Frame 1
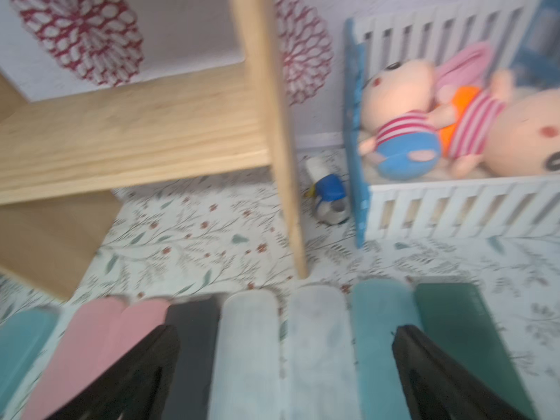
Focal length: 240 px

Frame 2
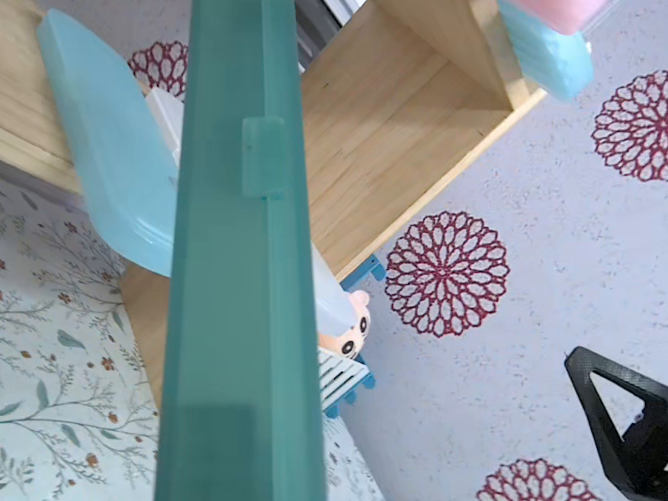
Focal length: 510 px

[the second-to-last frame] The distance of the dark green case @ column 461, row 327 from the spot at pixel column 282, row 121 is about 276 mm.
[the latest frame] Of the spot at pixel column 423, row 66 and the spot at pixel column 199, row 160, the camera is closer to the spot at pixel column 199, row 160.
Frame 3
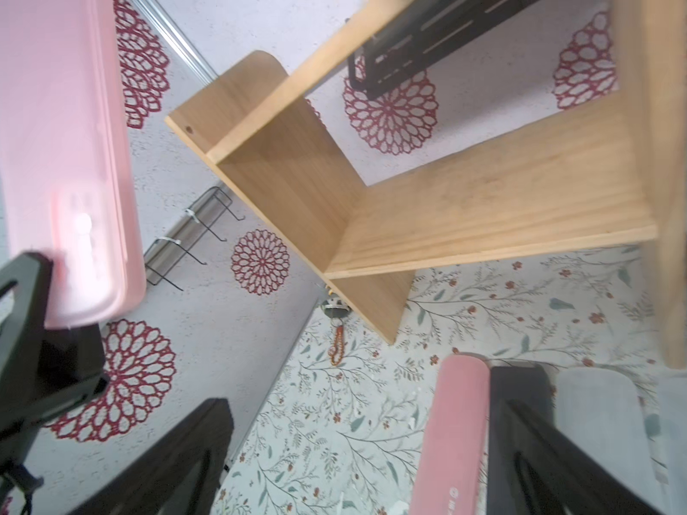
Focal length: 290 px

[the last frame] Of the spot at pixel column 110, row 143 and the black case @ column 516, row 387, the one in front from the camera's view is the spot at pixel column 110, row 143.
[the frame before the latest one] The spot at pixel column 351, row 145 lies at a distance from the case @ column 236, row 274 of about 411 mm.
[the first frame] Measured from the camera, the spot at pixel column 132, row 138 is 235 mm away.
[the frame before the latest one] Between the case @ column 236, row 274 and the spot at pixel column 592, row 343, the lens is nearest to the case @ column 236, row 274.
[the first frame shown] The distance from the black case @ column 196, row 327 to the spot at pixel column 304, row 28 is 477 mm.
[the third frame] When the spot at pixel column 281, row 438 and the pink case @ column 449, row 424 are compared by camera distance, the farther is the spot at pixel column 281, row 438.
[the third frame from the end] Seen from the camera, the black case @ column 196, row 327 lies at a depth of 306 mm.
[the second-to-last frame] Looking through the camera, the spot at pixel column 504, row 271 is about 898 mm away.
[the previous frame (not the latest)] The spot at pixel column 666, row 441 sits 342 mm from the camera.
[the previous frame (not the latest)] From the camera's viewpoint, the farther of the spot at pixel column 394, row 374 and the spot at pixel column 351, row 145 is the spot at pixel column 394, row 374.
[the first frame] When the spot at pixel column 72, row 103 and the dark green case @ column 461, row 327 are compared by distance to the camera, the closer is the dark green case @ column 461, row 327.
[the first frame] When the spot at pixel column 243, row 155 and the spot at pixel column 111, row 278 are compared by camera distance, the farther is the spot at pixel column 111, row 278.
